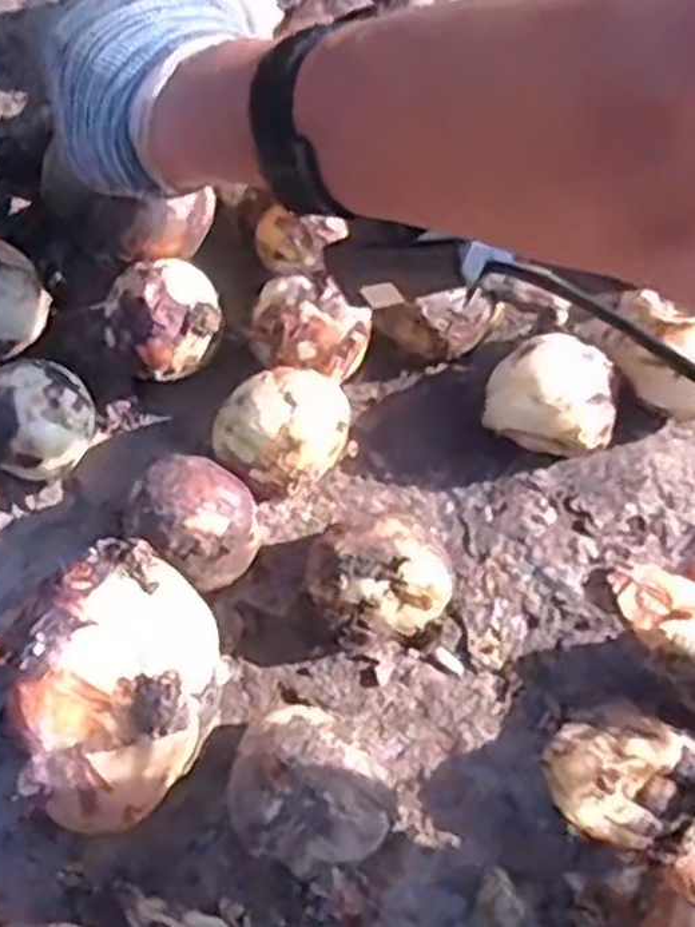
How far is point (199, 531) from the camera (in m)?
0.407
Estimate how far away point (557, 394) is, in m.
0.429
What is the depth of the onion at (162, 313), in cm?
46.7
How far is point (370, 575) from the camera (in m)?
0.401
